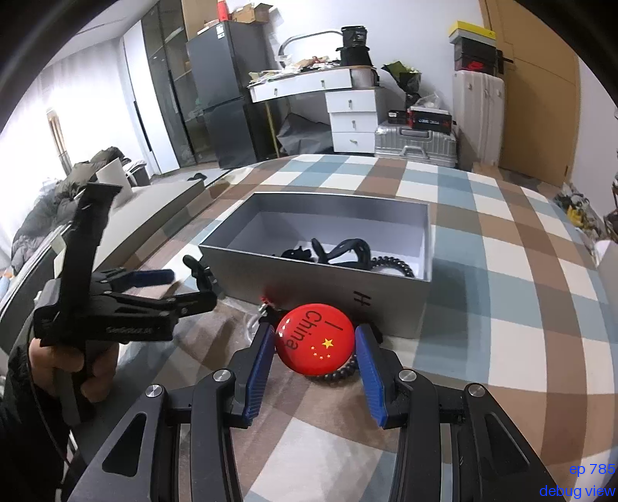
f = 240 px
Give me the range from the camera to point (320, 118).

1.827 metres

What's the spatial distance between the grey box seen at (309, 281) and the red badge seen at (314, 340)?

0.054 metres

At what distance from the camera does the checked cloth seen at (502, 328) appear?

0.154 metres

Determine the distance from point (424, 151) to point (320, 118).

1.154 metres

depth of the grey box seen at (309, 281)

0.162 metres

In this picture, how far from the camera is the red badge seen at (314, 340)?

0.115 metres

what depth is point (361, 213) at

0.219 metres

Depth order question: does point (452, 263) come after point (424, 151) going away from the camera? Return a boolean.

false

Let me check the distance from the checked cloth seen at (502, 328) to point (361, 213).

0.170 metres

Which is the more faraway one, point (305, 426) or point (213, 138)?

point (213, 138)

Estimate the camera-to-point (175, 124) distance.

1.937 metres

